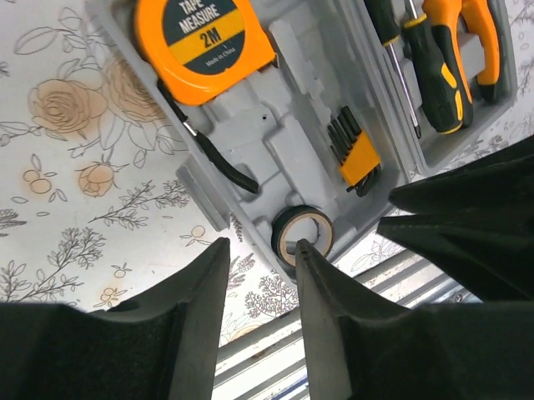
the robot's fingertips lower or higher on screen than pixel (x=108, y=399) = higher
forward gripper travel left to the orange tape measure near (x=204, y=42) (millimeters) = 79
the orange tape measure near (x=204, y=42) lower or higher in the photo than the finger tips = higher
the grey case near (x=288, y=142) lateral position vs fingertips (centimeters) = right 1.6
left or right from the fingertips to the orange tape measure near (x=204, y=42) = left
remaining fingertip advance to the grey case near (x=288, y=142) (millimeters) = 74
